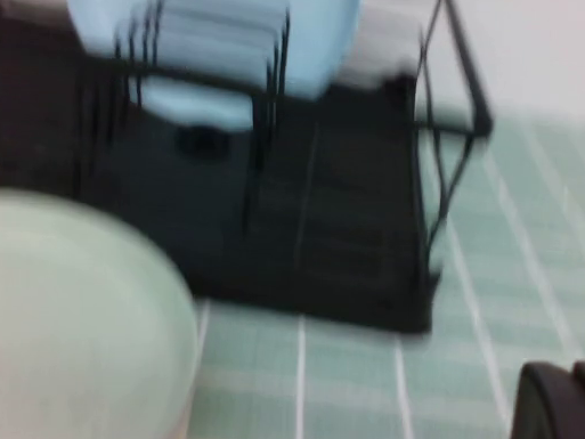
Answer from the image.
**Who is nearer to the camera, point (x=557, y=78) or point (x=496, y=227)? Answer in a sentence.**
Point (x=496, y=227) is nearer the lens.

**Who is nearer to the camera, point (x=482, y=45) or point (x=216, y=107)? Answer in a sentence.**
Point (x=216, y=107) is nearer the lens.

**Who is nearer to the camera, point (x=184, y=168) or point (x=317, y=310)? Answer in a sentence.**
Point (x=317, y=310) is nearer the lens.

**If you measured straight from point (x=482, y=45) to point (x=184, y=168) with a ruler, what would you get? Answer in a sentence.**
It's about 289 millimetres.

